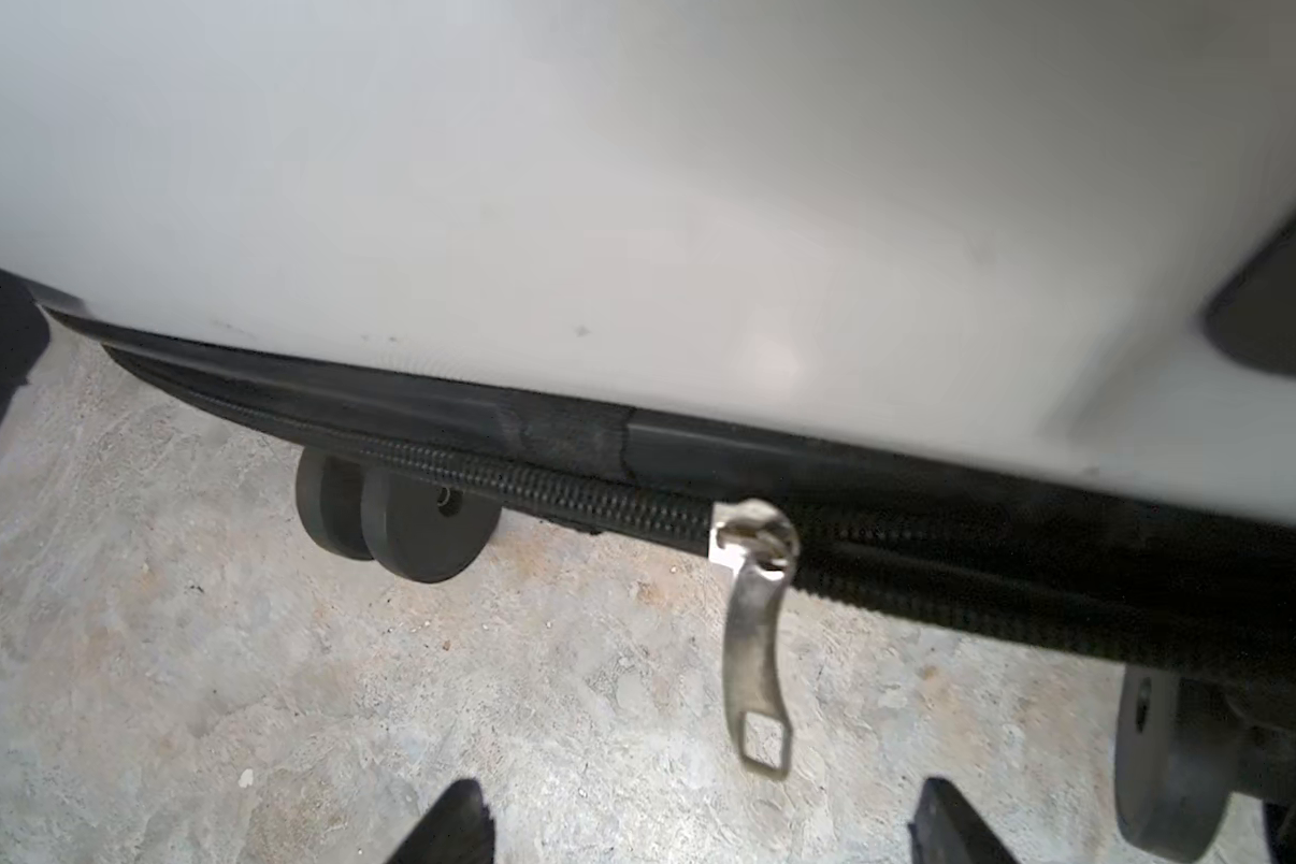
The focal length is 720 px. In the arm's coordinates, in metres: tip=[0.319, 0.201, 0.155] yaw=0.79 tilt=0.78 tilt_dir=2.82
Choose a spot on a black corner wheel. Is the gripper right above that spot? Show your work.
Black corner wheel: pixel (380, 517)
Going straight down, the gripper lands at: (859, 679)
Offset right in the picture ~ -0.138 m
Offset up in the picture ~ 0.047 m
Picture right, in the arm's axes = (cos(yaw), sin(yaw)) = (cos(0.79), sin(0.79)) = (0.704, 0.710)
Picture up, in the arm's axes = (-sin(yaw), cos(yaw)) = (-0.710, 0.704)
Move = offset right * picture right + offset up * picture up = -0.138 * (0.704, 0.710) + 0.047 * (-0.710, 0.704) = (-0.131, -0.065) m
Goal = tip + move = (0.319, 0.201) + (-0.131, -0.065) = (0.188, 0.136) m
Length of the move = sqrt((-0.131)**2 + (-0.065)**2) = 0.146 m
Lined up (within 0.02 m)? 0.146 >= 0.02, so no
